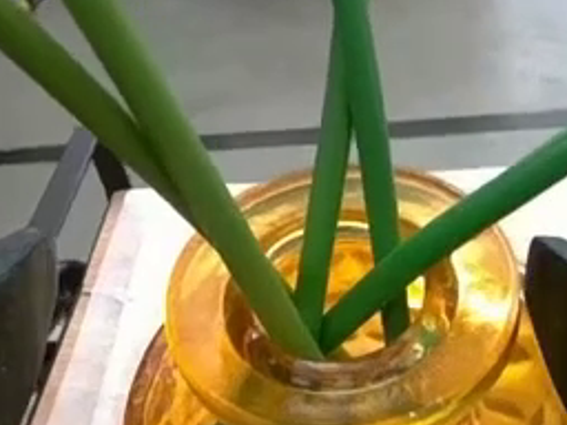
Question: Which is closer to the camera if you compare the point at <204, 29> and the point at <277, 129>?
1. the point at <277, 129>
2. the point at <204, 29>
Answer: 1.

Question: Could you estimate how far the point at <178, 76> is from the camera?
1. 2.3 m
2. 1.1 m
Answer: 1.

Question: Quick check: how far is the point at <417, 144> from the point at <277, 129>?
1. 0.4 m
2. 0.3 m
Answer: 1.

